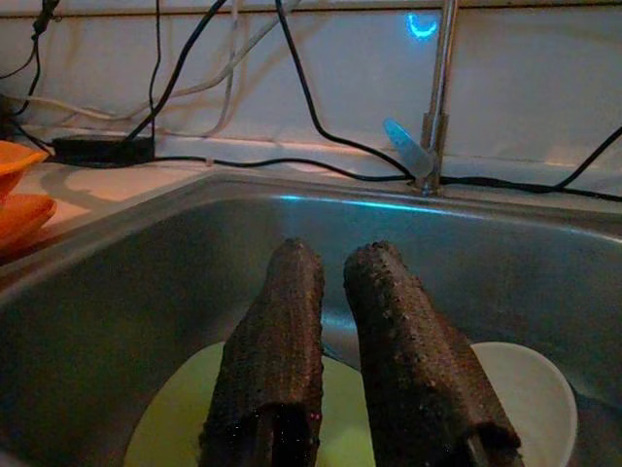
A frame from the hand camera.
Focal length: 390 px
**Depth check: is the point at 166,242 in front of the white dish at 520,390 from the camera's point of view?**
No

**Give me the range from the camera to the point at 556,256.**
366 millimeters

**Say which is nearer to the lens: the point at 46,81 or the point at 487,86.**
The point at 487,86

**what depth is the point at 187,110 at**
545 millimeters

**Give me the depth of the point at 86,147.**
550 millimeters

